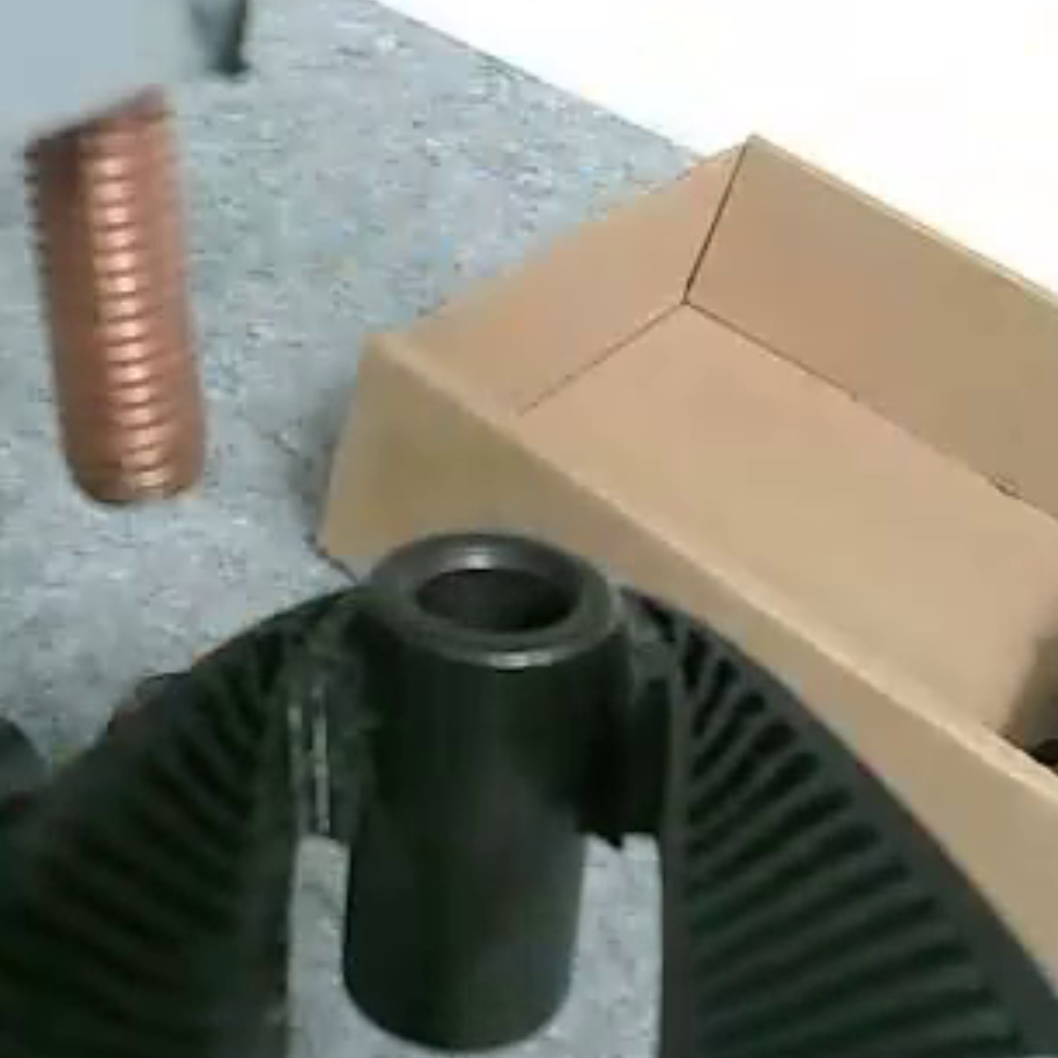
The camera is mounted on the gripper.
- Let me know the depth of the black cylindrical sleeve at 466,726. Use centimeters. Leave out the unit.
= 10.8
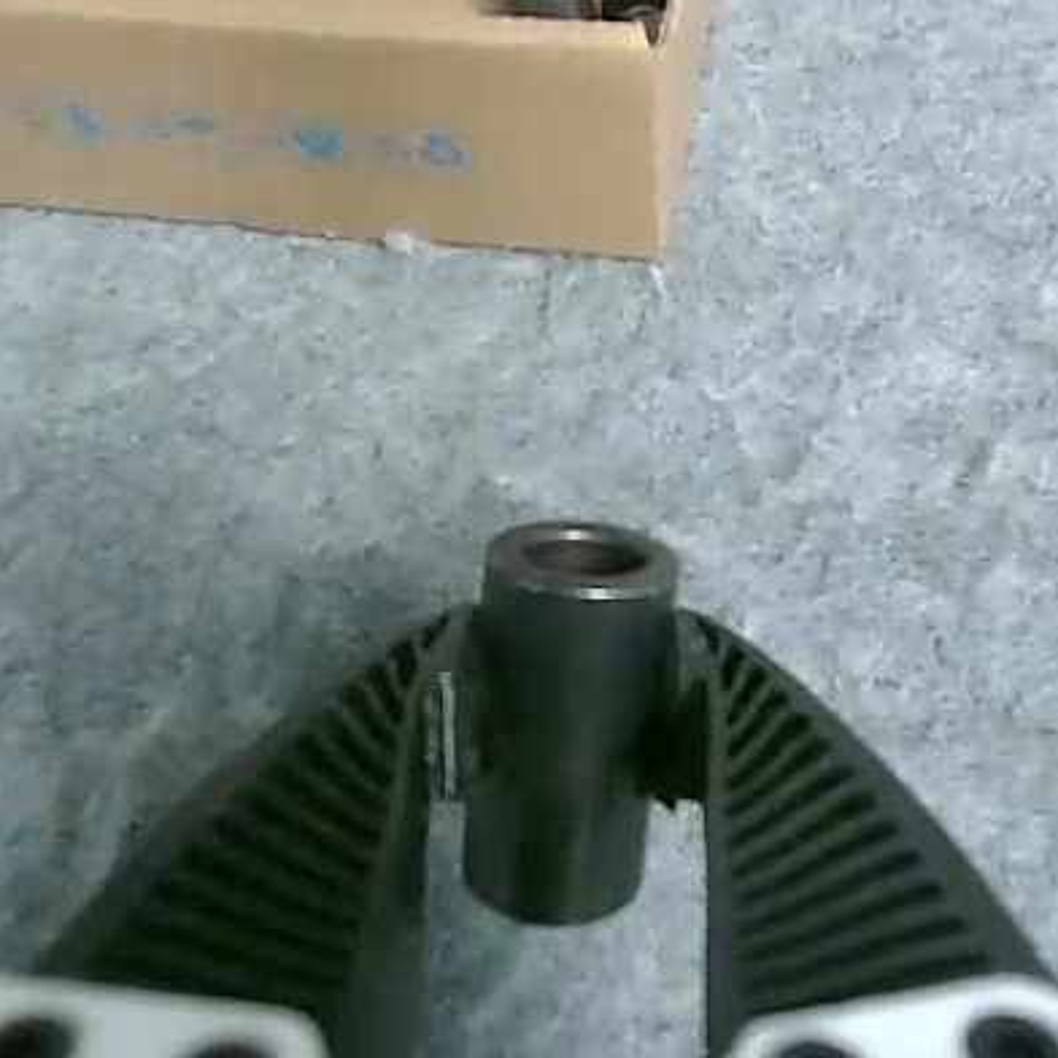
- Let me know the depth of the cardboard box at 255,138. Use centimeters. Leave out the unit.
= 21.5
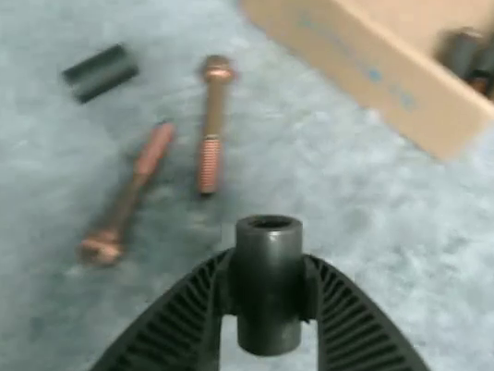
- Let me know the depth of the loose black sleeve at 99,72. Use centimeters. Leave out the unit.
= 20.8
